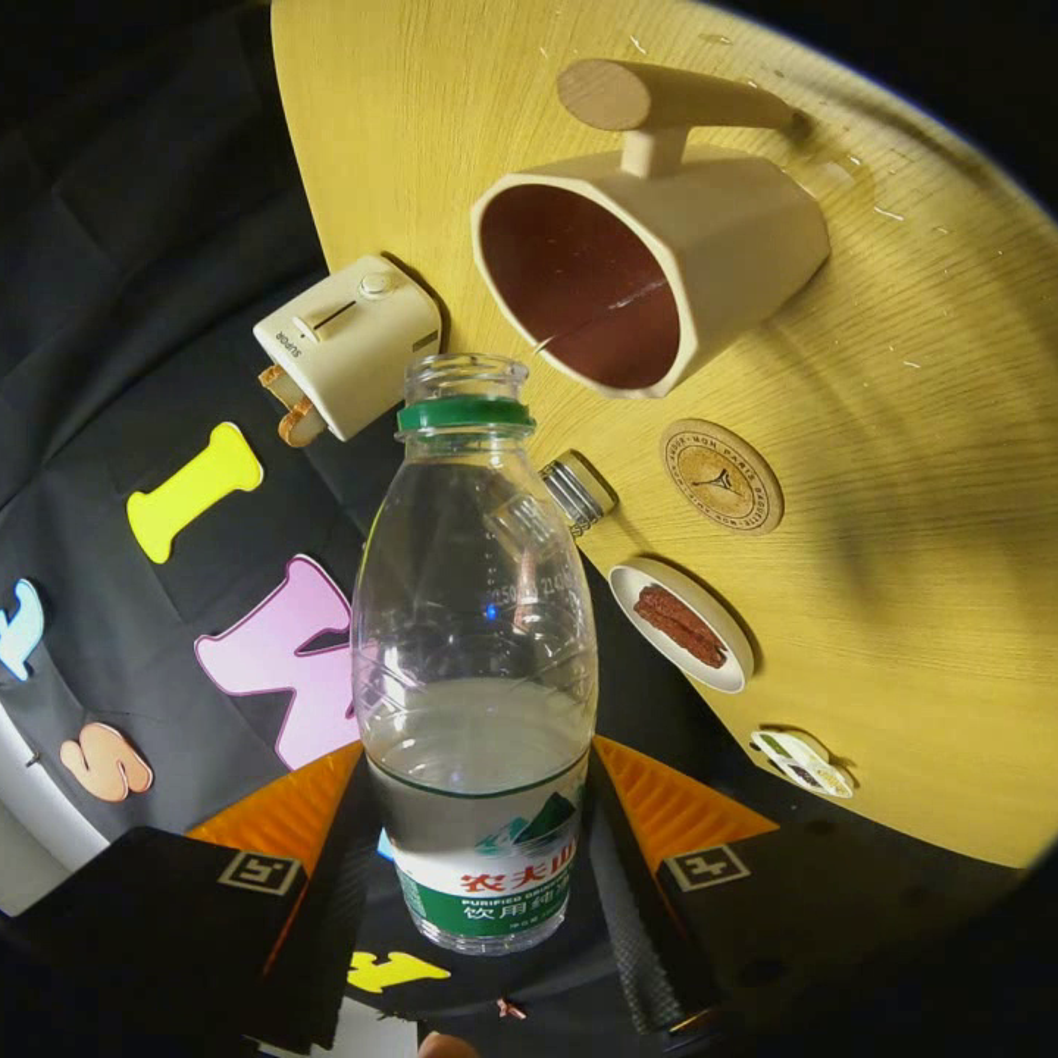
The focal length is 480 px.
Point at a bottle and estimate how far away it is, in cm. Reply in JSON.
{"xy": [470, 607], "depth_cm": 9.6}
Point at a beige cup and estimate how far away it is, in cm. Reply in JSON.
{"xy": [692, 252], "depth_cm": 8.2}
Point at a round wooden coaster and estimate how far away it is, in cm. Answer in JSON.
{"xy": [719, 472], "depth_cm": 27.9}
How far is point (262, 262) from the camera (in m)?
0.698
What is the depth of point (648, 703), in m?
0.676
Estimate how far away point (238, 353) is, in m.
0.734
